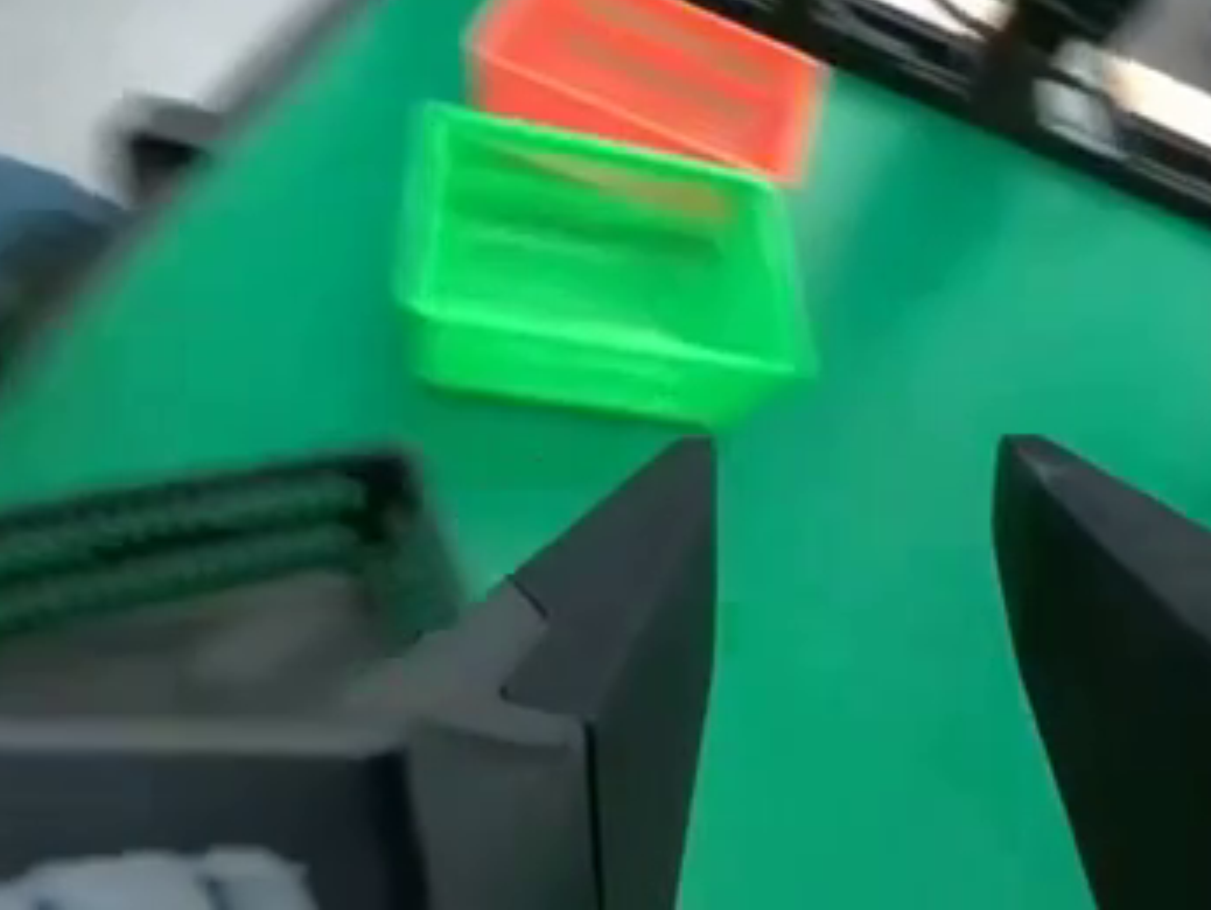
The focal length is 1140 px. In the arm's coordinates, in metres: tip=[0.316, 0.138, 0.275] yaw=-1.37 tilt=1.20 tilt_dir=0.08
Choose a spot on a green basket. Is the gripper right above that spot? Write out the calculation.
Green basket: at (603, 274)
Spot straight below the gripper: below the picture
Gap right in the picture ~ 0.002 m
Gap up in the picture ~ 0.313 m
Picture right, in the arm's axes = (cos(yaw), sin(yaw)) = (cos(-1.37), sin(-1.37)) = (0.199, -0.980)
Picture up, in the arm's axes = (-sin(yaw), cos(yaw)) = (0.980, 0.199)
Move = gap right * picture right + gap up * picture up = 0.002 * (0.199, -0.980) + 0.313 * (0.980, 0.199) = (0.307, 0.060) m
Goal = tip + move = (0.316, 0.138) + (0.307, 0.060) = (0.623, 0.198) m
Length of the move = sqrt(0.307**2 + 0.060**2) = 0.313 m
Lined up (within 0.02 m)? 0.313 >= 0.02, so no
